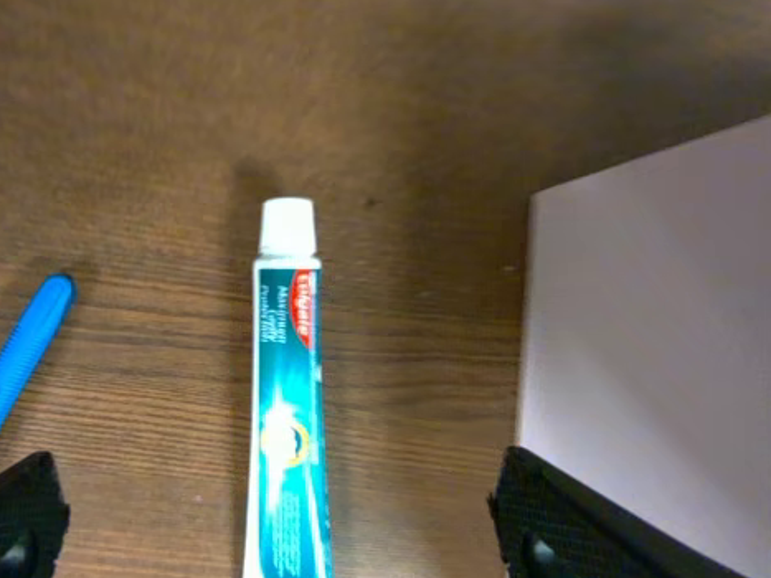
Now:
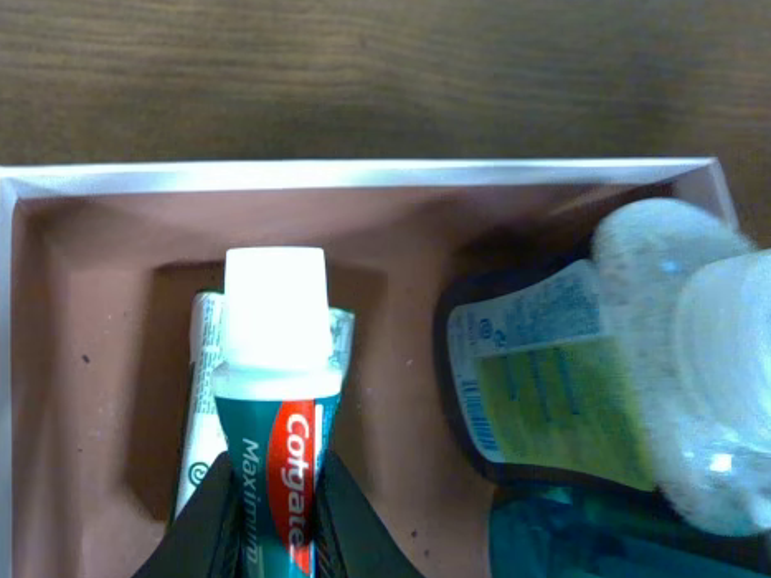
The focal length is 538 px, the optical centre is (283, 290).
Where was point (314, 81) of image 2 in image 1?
[762, 40]
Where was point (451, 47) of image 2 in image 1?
out of view
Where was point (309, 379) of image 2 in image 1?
moved
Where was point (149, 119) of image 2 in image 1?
[613, 52]
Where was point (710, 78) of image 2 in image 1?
out of view
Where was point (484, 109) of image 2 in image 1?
out of view
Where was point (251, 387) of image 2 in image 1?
moved
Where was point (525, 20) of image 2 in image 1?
out of view
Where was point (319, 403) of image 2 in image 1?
moved
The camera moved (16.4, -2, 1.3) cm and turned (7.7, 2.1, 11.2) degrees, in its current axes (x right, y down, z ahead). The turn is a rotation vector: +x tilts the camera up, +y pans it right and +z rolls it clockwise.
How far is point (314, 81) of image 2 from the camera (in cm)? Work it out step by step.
Match in image 1: (762, 40)
Lens distortion: small
With the camera's turn undone = (762, 40) rotated by (-7.7, -2.1, -11.2) degrees = (656, 52)
Disparity in x = 656 - 314 = 342 px
Pixels from centre = 656 - 283 = 373 px
Depth = (focal length * move right - pixels from centre * move ahead) / disparity = (538 * 16.4 - 373 * 1.3) / 342 = (8823.2 - 484.9) / 342 = 8338.3 / 342 = 24.4 cm
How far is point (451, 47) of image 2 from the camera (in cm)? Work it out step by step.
Match in image 1: out of view, so can't triangulate
Estimated depth ~ 26.0 cm
